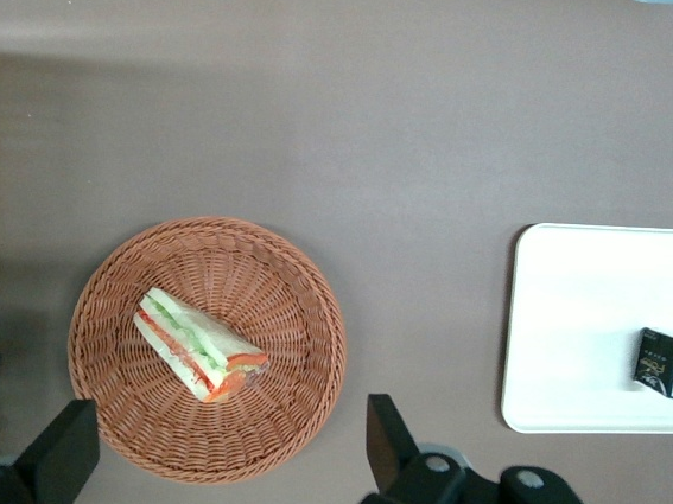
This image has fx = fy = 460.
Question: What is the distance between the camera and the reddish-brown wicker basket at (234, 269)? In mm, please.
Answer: 532 millimetres.

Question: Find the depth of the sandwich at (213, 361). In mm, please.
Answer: 432 millimetres.

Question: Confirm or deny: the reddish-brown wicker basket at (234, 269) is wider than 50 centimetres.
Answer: No.

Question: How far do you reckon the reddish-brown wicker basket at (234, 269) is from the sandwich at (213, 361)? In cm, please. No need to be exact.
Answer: 13 centimetres.

